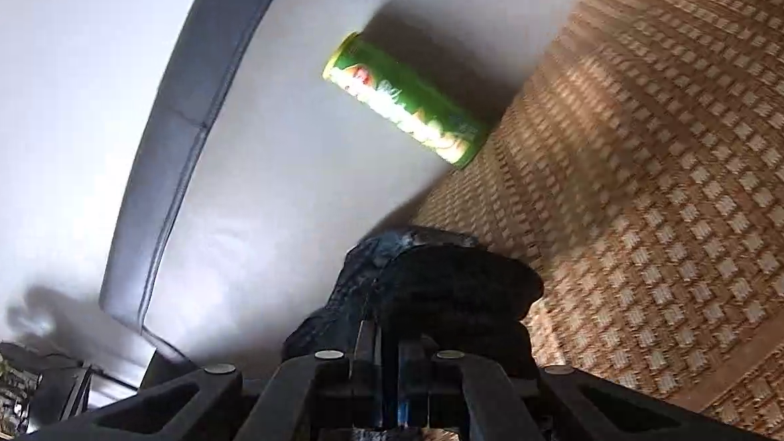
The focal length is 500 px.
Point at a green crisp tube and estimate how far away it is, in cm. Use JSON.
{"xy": [358, 67], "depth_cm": 59.6}
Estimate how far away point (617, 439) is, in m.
0.064
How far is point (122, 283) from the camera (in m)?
0.906
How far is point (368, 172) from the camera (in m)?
0.706
